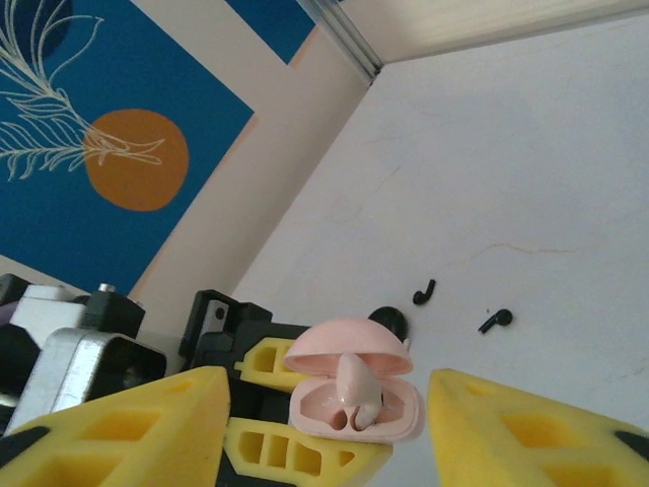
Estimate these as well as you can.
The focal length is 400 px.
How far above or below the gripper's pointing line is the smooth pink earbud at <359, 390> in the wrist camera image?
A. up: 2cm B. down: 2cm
B.
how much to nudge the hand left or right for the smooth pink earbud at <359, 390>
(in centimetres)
Right: 1cm.
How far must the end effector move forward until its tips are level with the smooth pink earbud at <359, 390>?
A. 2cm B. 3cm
A.
